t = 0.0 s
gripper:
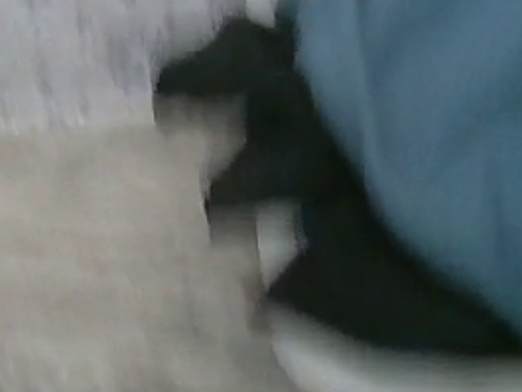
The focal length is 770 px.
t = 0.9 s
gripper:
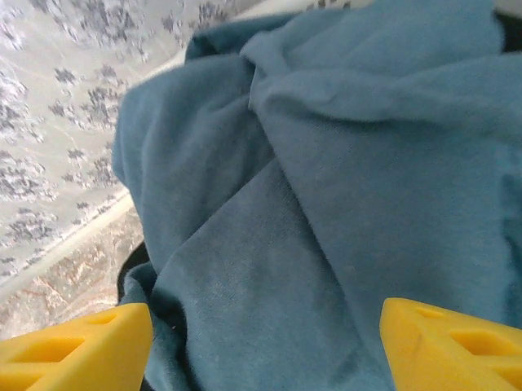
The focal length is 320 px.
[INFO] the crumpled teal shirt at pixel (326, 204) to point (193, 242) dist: 2.1 inches
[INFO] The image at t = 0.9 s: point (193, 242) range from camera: 5.0 inches
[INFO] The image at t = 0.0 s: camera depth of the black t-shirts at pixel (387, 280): 10.0 inches
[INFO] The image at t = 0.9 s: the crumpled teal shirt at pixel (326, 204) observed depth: 4.4 inches
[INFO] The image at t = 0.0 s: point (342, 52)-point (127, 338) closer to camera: Point (342, 52)
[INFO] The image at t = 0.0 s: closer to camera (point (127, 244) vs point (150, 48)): Point (127, 244)
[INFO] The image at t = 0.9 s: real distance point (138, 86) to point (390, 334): 5.3 inches
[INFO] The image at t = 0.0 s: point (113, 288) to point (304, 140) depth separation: 4.6 inches
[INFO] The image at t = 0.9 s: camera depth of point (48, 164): 11.8 inches
